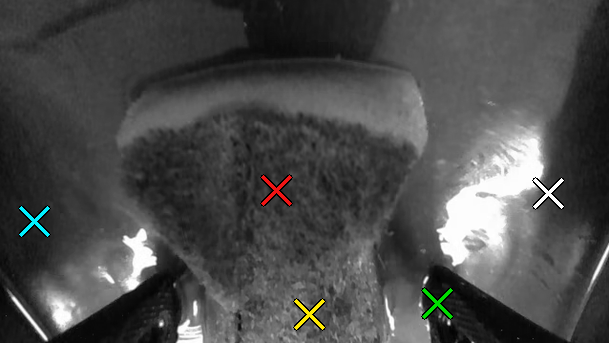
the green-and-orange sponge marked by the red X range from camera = 7 cm
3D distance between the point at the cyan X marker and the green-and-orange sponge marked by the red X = 7 cm
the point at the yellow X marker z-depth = 8 cm
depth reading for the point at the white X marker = 9 cm
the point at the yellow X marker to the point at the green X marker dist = 4 cm
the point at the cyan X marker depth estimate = 9 cm
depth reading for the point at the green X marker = 9 cm
